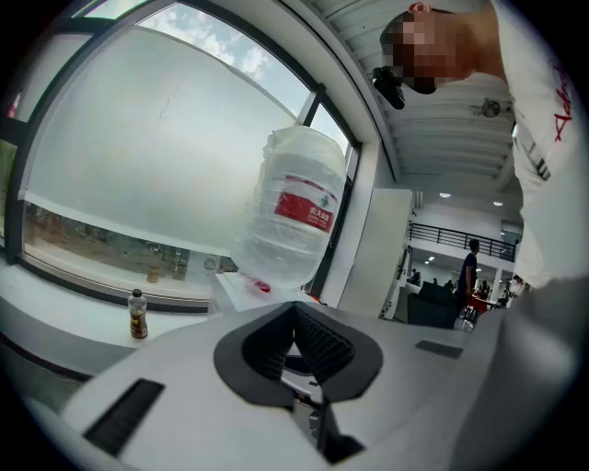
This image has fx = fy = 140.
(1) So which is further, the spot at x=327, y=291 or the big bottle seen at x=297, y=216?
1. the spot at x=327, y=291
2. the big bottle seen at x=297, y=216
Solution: 1
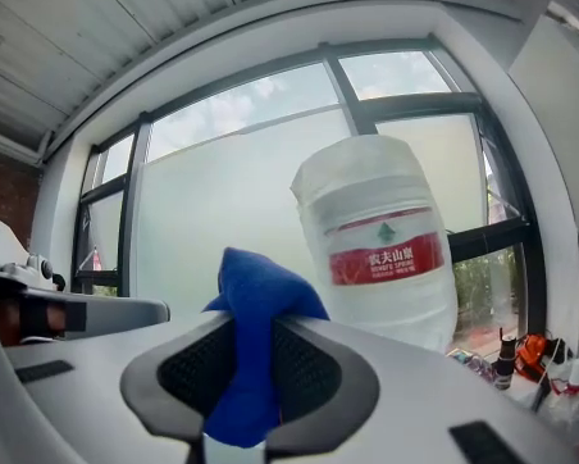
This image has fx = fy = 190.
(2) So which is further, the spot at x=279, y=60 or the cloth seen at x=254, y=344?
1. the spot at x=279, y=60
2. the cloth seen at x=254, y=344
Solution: 1
